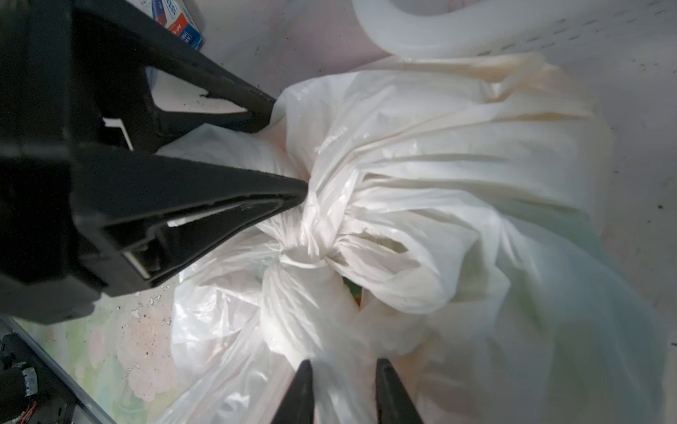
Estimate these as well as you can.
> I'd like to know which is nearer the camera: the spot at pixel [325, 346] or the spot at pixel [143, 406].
The spot at pixel [325, 346]
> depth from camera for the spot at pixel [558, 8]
~84 mm
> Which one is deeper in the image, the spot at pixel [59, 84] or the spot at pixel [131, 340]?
The spot at pixel [131, 340]
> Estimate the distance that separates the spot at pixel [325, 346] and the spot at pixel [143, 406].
~319 mm
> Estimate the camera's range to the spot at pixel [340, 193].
~108 mm
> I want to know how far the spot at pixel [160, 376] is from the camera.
~271 mm
